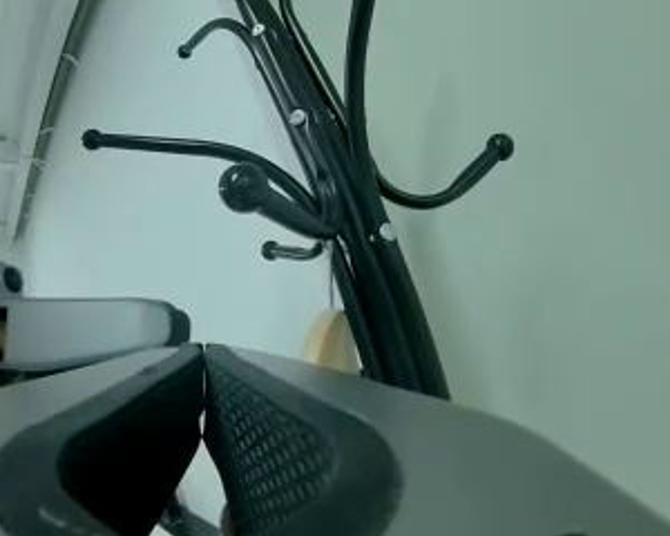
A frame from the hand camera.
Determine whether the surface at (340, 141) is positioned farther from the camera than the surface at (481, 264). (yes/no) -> no
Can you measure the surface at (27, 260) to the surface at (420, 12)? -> 3.788 m
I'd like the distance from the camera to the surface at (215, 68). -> 0.592 m
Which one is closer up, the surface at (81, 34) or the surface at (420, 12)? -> the surface at (420, 12)
